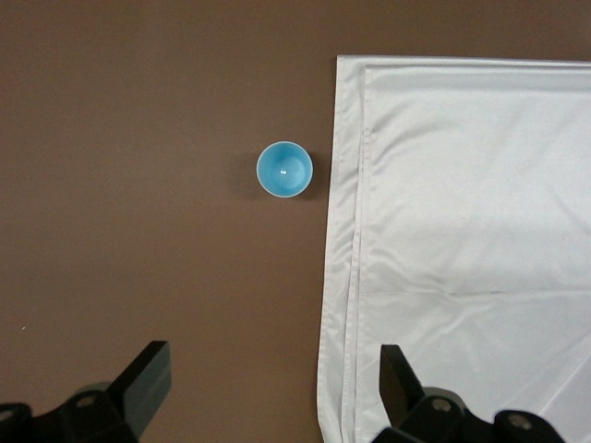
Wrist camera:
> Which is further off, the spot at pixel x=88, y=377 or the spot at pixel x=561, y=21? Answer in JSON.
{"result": "spot at pixel x=88, y=377"}
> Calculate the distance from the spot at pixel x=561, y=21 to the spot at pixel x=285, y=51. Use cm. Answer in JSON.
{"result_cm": 41.4}
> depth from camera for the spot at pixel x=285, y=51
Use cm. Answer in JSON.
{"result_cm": 55.2}
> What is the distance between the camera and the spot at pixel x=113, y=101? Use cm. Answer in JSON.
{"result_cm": 56.8}
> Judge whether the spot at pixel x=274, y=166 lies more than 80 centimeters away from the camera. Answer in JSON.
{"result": false}
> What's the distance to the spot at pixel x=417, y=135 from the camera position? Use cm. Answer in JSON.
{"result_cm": 55.3}
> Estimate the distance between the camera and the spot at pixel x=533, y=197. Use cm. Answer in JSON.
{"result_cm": 55.6}
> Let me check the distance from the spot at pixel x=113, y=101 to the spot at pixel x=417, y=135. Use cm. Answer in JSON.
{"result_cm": 48.5}
